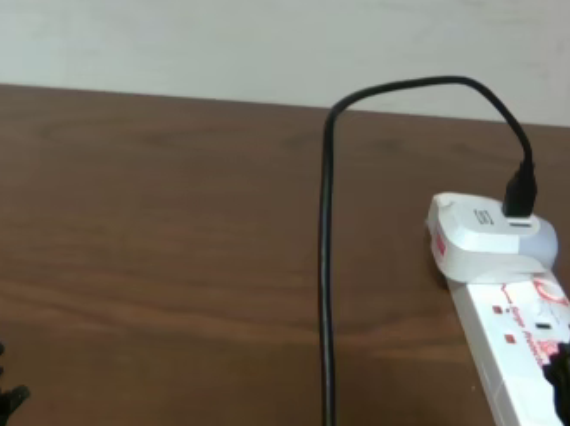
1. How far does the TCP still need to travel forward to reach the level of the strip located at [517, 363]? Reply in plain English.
The strip located at [517, 363] is 0.151 meters ahead.
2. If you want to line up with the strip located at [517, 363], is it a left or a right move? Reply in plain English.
Right!
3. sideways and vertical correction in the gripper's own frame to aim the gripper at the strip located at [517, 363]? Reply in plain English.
Go 0.128 meters right and 0.132 meters down.
